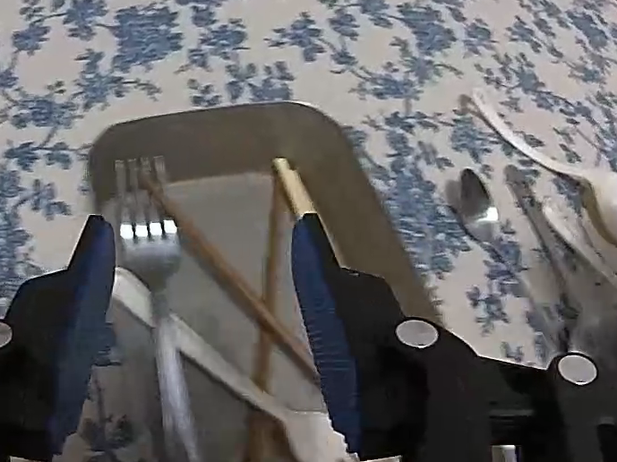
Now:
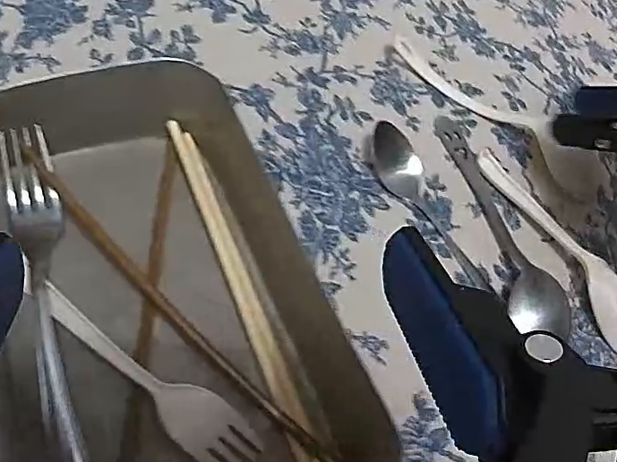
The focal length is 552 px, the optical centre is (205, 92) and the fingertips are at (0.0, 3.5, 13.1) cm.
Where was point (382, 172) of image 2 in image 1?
[466, 217]
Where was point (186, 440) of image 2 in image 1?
out of view
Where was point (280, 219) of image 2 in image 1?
[402, 263]
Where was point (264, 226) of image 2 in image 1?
[381, 267]
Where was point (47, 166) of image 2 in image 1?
[166, 197]
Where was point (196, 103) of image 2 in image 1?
[311, 144]
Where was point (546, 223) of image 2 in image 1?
[599, 268]
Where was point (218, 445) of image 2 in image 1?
out of view
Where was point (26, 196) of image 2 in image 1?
[144, 228]
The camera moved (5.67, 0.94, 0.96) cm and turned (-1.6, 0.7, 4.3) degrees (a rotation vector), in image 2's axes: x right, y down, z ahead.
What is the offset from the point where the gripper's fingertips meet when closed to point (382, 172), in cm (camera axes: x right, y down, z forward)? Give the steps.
Match in image 1: (466, 217)
Lens distortion: too large to triangulate
Depth: about 28.2 cm
Right of the camera: about 9.5 cm
Down from the camera: about 4.2 cm
Offset = (right, down, depth) - fingertips = (9.5, 4.2, 28.2) - (0.0, 3.5, 13.1) = (9.5, 0.7, 15.1) cm
Is that point where the fingertips would close? no
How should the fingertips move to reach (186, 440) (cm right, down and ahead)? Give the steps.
Match in image 1: out of view, so can't triangulate
Depth: about 17.3 cm
Right of the camera: about -0.7 cm
Down from the camera: about 12.7 cm
Offset = (right, down, depth) - fingertips = (-0.7, 12.7, 17.3) - (0.0, 3.5, 13.1) = (-0.7, 9.2, 4.2) cm
Is that point where the fingertips would close? no
